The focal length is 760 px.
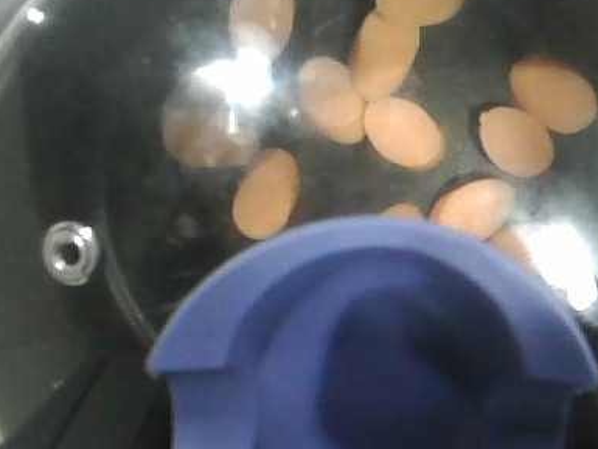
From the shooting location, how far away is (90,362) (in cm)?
10.5

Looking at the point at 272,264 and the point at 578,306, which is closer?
the point at 272,264

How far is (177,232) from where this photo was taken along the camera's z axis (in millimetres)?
229

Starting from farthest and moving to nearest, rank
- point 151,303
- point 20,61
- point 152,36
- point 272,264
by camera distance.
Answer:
point 151,303 → point 152,36 → point 20,61 → point 272,264

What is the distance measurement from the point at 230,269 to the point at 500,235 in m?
0.15

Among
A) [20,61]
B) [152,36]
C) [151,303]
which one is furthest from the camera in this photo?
[151,303]

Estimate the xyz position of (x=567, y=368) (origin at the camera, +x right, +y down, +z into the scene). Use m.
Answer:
(0.032, 0.017, 0.088)

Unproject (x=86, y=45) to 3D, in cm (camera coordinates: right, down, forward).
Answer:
(-5.0, -4.2, 18.9)

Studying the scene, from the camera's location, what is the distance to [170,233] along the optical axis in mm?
229

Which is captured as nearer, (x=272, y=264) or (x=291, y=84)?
(x=272, y=264)

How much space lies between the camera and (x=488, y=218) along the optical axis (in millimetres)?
223

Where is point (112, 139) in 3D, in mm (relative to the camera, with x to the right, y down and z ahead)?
(-52, -24, 222)

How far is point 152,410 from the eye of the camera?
0.10 metres

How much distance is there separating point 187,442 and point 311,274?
0.03 m

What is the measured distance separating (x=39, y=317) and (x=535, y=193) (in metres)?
0.14

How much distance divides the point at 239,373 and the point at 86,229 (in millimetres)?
141

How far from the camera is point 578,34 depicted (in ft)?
0.69

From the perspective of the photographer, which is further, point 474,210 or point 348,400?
point 474,210

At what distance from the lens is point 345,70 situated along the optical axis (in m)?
0.21

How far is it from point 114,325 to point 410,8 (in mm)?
124

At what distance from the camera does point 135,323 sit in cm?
23.4

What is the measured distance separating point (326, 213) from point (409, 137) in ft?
0.11

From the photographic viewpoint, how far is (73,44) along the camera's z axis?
17.8cm
